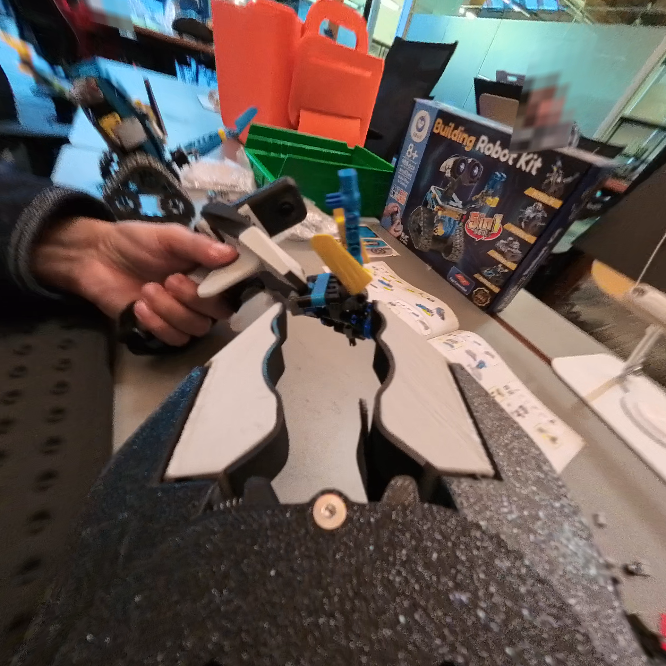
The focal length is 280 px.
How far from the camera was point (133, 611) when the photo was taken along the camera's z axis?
40 mm

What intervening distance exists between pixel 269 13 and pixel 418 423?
0.803 meters

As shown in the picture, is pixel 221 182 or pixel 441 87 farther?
pixel 441 87

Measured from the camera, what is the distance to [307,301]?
0.519 feet

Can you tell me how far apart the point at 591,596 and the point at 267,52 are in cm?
83.1

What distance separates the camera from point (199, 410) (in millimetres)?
76

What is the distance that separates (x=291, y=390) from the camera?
264mm

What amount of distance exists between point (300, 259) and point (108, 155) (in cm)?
32.0

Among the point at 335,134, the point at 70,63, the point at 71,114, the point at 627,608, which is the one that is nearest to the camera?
the point at 627,608

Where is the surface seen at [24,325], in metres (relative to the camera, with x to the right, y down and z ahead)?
(-0.243, -0.006, 0.220)

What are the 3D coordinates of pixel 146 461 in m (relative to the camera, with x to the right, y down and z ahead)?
(-0.043, 0.029, 0.064)

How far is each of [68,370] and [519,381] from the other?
1.471ft

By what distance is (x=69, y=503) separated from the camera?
0.505 feet

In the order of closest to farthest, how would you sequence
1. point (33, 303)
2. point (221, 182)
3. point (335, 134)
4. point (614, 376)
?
1. point (33, 303)
2. point (614, 376)
3. point (221, 182)
4. point (335, 134)

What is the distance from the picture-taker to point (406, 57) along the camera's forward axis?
1146 millimetres

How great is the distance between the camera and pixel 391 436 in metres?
0.070

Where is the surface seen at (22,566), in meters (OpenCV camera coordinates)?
(-0.147, 0.111, 0.133)

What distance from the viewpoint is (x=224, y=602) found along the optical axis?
0.135 ft

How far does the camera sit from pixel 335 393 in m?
0.273

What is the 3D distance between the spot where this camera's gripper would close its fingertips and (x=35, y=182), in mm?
259

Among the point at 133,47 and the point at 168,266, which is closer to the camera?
the point at 168,266

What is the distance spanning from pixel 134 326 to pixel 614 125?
434.0 centimetres

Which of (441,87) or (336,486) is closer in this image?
(336,486)

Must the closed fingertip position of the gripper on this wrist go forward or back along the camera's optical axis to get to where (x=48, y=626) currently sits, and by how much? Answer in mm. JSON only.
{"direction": "back", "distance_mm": 110}

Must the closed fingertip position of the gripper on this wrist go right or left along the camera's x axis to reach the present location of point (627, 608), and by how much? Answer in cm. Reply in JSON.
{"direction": "right", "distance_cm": 20.9}

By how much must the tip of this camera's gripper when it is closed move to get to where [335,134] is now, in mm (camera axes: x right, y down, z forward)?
(7, -485, 552)

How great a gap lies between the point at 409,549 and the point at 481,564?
0.037 feet
